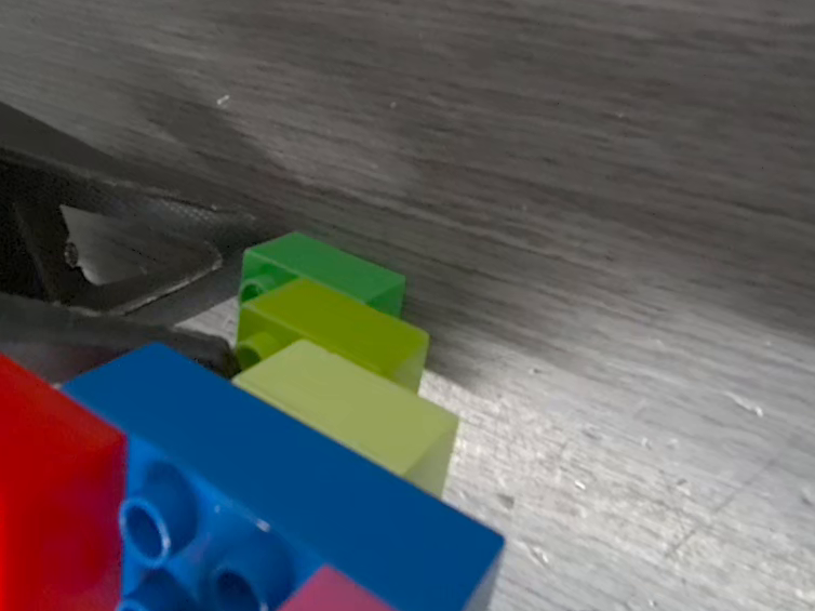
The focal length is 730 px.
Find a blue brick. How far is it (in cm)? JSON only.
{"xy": [254, 502], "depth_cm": 8.9}
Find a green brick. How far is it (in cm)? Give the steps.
Location: (355, 407)
Endpoints: (268, 358), (450, 458)
Apparent size = √((450 - 268)² + (458 - 358)²) = 208 px
Actual size ≈ 3.3 cm
Distance from the camera = focal length × actual size / apparent size = 730 × 3.3 / 208 = 11.6 cm
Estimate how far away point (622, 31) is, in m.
0.130
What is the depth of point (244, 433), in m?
0.099
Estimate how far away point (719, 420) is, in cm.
13.4
